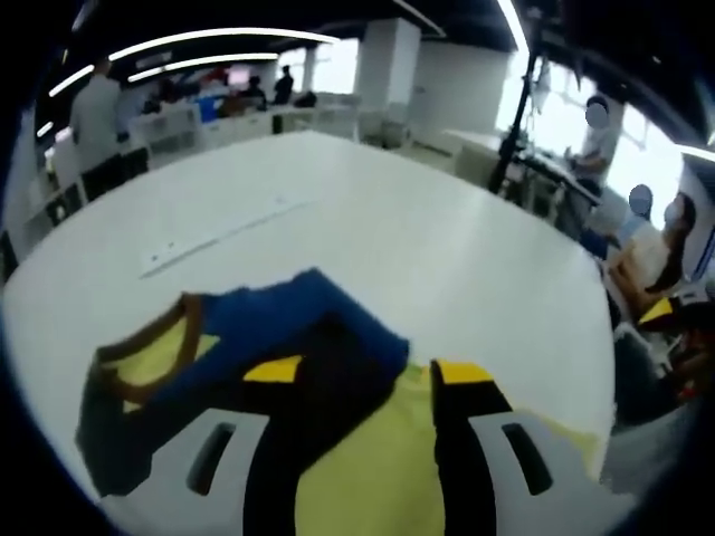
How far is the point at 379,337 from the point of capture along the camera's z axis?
192 millimetres

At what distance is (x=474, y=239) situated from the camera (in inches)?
14.34

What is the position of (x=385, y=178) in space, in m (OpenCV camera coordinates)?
(0.045, -0.192, 0.521)

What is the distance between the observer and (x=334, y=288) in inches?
9.25

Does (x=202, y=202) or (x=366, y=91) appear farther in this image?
(x=366, y=91)

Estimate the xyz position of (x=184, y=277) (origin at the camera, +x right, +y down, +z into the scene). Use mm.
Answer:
(-218, 19, 224)

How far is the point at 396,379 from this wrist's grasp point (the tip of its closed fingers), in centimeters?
6.8

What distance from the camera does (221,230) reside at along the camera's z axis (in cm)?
30.1

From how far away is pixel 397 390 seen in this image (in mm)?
165

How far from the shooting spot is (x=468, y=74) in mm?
3115

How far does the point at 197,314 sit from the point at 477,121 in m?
4.87

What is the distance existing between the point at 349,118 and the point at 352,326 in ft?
7.98

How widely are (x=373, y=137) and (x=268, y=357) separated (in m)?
3.47

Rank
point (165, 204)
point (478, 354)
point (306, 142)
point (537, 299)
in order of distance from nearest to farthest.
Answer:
point (478, 354) → point (537, 299) → point (165, 204) → point (306, 142)

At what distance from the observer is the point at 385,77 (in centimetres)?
311.0

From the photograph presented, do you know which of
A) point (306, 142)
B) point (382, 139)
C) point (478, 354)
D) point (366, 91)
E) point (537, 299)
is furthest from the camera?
point (366, 91)

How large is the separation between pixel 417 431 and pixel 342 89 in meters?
5.61

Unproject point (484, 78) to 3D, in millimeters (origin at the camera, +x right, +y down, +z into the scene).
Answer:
(2171, -3380, 2993)

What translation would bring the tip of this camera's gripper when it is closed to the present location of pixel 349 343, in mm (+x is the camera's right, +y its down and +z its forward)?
(-12, 16, 62)

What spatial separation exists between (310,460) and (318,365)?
76 millimetres

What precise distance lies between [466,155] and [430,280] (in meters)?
2.13

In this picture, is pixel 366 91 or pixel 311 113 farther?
pixel 366 91

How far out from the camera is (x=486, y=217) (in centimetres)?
44.1

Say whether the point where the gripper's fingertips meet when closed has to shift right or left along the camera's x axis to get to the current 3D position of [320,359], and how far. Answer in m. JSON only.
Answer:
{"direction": "left", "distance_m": 0.034}

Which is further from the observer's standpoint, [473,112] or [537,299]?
[473,112]

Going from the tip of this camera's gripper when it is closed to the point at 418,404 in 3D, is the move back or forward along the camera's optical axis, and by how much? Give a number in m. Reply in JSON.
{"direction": "forward", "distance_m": 0.033}

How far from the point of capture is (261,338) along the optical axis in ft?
0.59
